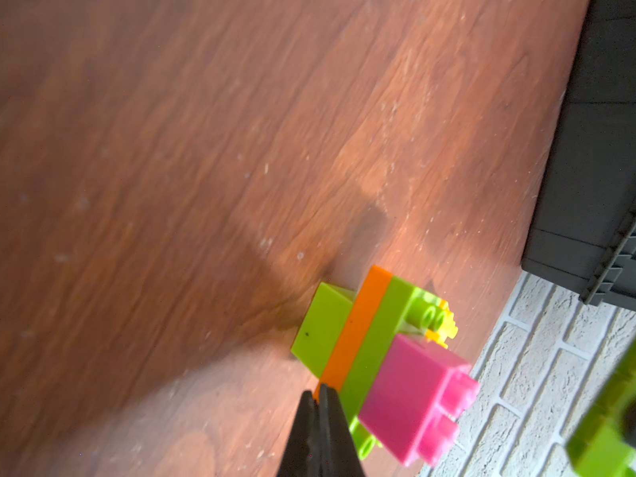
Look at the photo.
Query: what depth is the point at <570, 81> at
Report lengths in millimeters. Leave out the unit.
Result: 285
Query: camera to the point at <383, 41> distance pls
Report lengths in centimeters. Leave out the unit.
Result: 9.9
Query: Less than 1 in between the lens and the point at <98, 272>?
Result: no
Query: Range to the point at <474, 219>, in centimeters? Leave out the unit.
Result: 22.6
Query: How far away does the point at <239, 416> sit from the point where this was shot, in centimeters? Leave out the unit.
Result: 10.8
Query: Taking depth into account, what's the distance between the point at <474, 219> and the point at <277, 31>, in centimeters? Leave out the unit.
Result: 21.3
